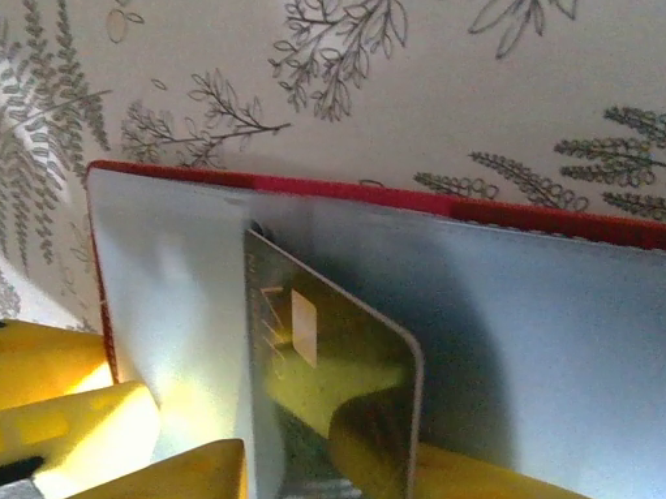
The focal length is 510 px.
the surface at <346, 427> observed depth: 3.1 in.
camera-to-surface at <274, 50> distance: 3.9 in.
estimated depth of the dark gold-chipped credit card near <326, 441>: 3.3 in.
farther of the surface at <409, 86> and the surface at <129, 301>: The surface at <129, 301>.
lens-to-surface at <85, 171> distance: 5.9 in.
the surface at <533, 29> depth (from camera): 2.9 in.
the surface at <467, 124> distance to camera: 3.2 in.
